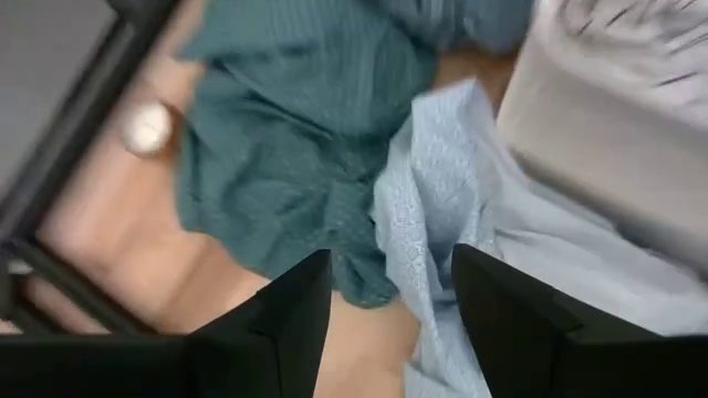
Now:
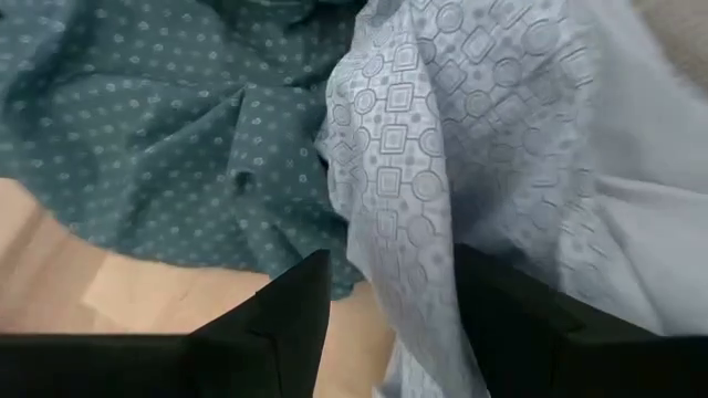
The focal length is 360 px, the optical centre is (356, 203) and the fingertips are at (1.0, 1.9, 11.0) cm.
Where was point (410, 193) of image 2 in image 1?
[409, 237]
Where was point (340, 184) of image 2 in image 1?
[381, 234]
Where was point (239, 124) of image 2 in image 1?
[329, 203]
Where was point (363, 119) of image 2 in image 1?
[389, 205]
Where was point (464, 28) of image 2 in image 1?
[432, 167]
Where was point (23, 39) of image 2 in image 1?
[228, 164]
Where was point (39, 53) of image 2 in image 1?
[235, 171]
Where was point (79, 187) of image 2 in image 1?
[244, 237]
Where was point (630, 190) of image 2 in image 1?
[516, 235]
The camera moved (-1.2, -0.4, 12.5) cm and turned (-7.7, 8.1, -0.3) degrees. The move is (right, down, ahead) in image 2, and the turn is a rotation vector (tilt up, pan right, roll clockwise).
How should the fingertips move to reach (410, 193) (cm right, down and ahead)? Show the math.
Match in image 1: (409, 237)
Lens distortion: small
With the camera's turn undone = (409, 237) rotated by (7.7, -8.1, 0.3) degrees = (358, 188)
Parallax in x = 358 - 410 = -52 px
Pixels from centre = 358 - 356 = 2 px
Depth = (focal length * move right - pixels from centre * move ahead) / parallax = (360 * (-1.2) - 2 * 12.5) / (-52) = (-432 - 25) / (-52) = -457 / (-52) = 8.8 cm
Right of the camera = (x - centre x) * depth / focal length = (410 - 356) * 8.8 / 360 = 1.3 cm
Down from the camera = (y - centre y) * depth / focal length = (193 - 203) * 8.8 / 360 = -0.2 cm
From the fingertips = (right, down, depth) - fingertips = (1.3, -0.2, 8.8) - (1.0, 1.9, 11.0) = (0.3, -2.1, -2.2) cm
Is that point where the fingertips would close? no
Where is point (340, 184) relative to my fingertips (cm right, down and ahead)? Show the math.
Match in image 1: (381, 234)
Lens distortion: small, but the shift is too small to rely on once the turn is undone
Depth by eye ~ 11.8 cm
Right of the camera = (x - centre x) * depth / focal length = (340 - 356) * 11.8 / 360 = -0.5 cm
Down from the camera = (y - centre y) * depth / focal length = (184 - 203) * 11.8 / 360 = -0.6 cm
From the fingertips = (right, down, depth) - fingertips = (-0.5, -0.6, 11.8) - (1.0, 1.9, 11.0) = (-1.5, -2.5, 0.8) cm
Is that point where the fingertips would close? no
